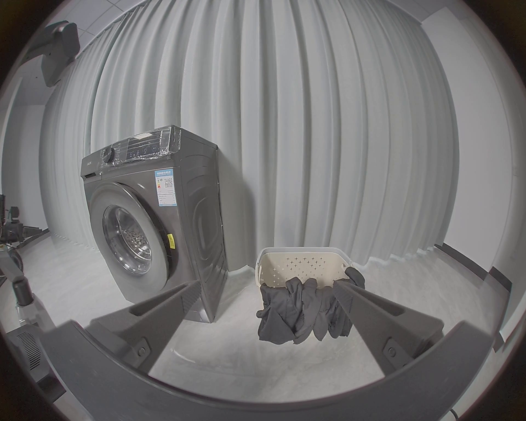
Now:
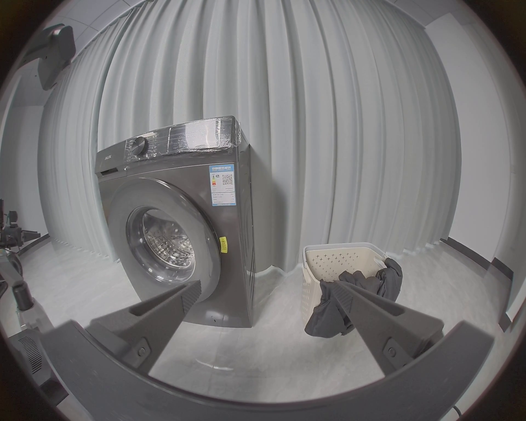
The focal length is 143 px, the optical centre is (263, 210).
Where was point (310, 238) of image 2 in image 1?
[283, 239]
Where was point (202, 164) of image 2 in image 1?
[150, 170]
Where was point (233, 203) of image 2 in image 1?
[174, 204]
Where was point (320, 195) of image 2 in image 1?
[290, 196]
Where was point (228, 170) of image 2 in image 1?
[168, 174]
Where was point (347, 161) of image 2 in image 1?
[321, 160]
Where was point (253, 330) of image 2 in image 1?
[213, 326]
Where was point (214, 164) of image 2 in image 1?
[159, 170]
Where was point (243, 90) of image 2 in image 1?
[215, 92]
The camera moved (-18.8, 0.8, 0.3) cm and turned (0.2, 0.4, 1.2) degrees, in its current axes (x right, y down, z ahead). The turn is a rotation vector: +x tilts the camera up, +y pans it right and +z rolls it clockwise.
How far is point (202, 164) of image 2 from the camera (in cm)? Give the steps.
Same point in image 1: (150, 170)
Lens distortion: too large to triangulate
Depth by eye ≈ 35.1 cm
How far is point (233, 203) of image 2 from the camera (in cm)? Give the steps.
Same point in image 1: (174, 204)
Lens distortion: too large to triangulate
Depth by eye ≈ 38.4 cm
